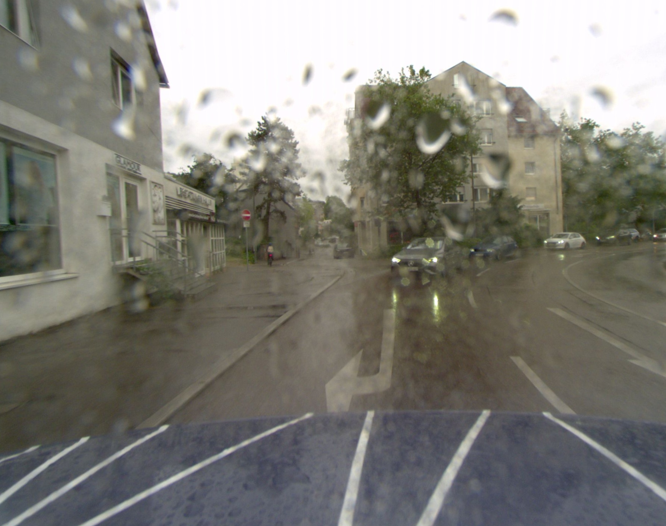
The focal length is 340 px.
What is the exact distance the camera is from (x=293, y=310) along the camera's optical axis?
7.62 m

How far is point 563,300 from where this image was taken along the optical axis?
8.41 meters

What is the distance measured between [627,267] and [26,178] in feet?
68.9

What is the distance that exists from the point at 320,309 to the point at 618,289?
30.3 feet

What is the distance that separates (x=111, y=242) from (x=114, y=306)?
1.50 metres

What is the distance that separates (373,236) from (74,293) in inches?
1042

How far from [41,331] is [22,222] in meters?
1.83

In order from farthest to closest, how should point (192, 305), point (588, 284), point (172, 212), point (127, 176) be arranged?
point (172, 212)
point (588, 284)
point (127, 176)
point (192, 305)

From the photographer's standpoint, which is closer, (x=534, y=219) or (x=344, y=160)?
(x=344, y=160)

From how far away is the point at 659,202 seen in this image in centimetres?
3520

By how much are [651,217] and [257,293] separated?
183ft

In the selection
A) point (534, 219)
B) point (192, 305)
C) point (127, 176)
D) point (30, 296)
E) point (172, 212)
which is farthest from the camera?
point (534, 219)

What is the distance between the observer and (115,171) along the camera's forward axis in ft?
28.8

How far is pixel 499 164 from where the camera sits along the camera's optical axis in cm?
2978

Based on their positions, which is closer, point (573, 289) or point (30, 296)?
point (30, 296)

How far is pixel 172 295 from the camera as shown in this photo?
29.2 feet

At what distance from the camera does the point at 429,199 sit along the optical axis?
87.5 feet

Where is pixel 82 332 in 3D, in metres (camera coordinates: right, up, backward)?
(-4.63, -1.28, -7.16)

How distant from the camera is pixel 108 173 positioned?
8.79 metres

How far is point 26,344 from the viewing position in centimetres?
605

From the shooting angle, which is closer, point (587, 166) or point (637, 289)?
point (637, 289)

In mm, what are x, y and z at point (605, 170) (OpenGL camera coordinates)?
(32241, 10829, -36093)

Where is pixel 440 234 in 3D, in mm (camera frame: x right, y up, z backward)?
(8335, 2225, -25348)
